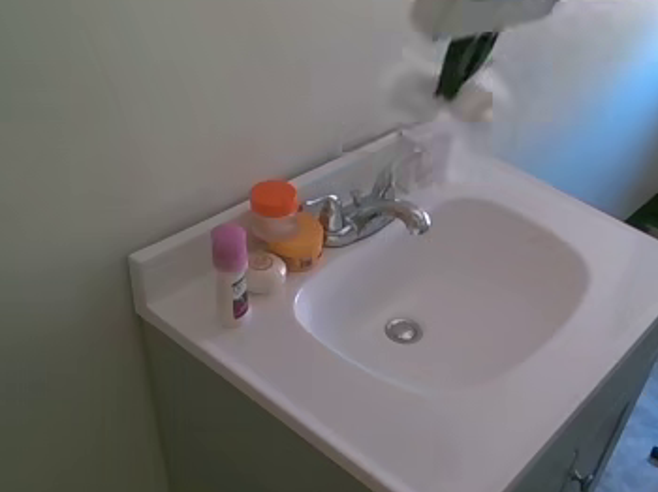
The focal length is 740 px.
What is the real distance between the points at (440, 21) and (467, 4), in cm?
3.6
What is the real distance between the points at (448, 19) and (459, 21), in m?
0.020
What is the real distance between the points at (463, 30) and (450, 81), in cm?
8.1
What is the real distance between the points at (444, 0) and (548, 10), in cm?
18.7
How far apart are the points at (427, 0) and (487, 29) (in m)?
0.095
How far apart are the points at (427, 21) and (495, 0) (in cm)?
8.7
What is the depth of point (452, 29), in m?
0.666
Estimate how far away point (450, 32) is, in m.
0.668
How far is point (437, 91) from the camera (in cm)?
78.0
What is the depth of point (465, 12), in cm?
66.4
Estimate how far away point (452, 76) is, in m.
0.753
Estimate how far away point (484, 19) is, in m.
0.694
